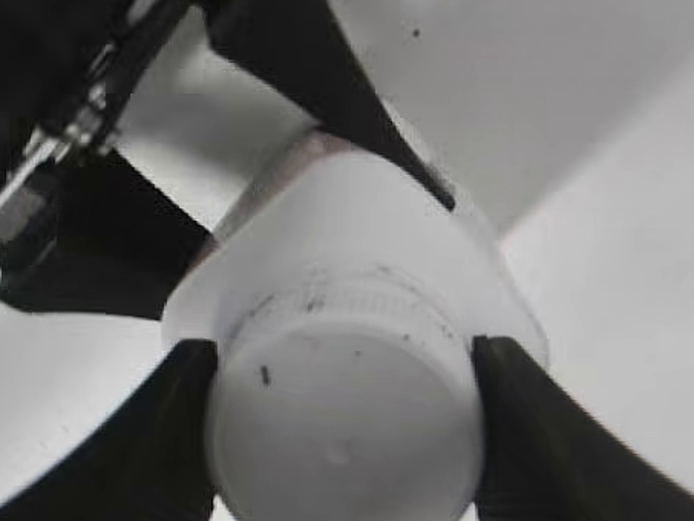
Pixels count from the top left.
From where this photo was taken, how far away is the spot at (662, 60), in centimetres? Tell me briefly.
The distance from the camera to the spot at (662, 60) is 20.1 centimetres.
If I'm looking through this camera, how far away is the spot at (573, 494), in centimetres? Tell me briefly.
The distance between the lens and the spot at (573, 494) is 7.6 centimetres.
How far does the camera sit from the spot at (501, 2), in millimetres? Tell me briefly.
The spot at (501, 2) has a depth from the camera of 198 millimetres.
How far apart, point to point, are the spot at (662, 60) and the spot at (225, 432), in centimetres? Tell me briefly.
distance from the spot at (662, 60) to the spot at (225, 432) is roughly 16.1 centimetres
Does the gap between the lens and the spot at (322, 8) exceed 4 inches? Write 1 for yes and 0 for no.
1
